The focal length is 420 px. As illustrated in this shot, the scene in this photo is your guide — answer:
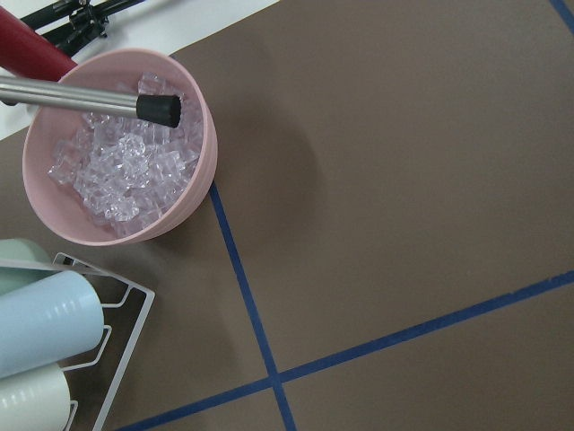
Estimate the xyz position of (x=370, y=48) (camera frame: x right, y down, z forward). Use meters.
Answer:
(0.090, -0.182, 0.450)

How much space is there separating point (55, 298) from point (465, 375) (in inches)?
13.93

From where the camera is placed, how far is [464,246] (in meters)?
0.387

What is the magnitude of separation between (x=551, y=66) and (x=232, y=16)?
0.429m

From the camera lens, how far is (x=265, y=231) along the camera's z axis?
0.437 metres

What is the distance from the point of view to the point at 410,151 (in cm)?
41.7

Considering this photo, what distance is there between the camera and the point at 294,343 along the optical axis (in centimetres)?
40.7

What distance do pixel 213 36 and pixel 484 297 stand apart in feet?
1.358

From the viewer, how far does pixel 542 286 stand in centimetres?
36.5

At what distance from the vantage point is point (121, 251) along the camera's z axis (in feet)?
1.554

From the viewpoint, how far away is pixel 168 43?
636 millimetres

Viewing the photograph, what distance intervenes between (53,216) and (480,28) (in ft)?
1.529

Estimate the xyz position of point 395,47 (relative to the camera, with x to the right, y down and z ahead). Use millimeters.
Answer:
(115, -181, 443)

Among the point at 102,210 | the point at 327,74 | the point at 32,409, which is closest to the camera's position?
the point at 32,409

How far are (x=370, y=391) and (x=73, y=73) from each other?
0.427 m

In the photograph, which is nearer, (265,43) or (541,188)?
(541,188)

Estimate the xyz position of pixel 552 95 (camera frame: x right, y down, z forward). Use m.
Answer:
(0.252, -0.116, 0.395)

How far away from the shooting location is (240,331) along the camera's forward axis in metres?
0.422

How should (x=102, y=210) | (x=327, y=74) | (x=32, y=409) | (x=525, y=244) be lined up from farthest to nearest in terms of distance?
(x=327, y=74) > (x=102, y=210) > (x=525, y=244) > (x=32, y=409)

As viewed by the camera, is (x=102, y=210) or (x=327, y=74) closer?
(x=102, y=210)

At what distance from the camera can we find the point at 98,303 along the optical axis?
0.357m

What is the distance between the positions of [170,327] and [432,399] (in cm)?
26.5

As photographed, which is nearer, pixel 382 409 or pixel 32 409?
pixel 32 409
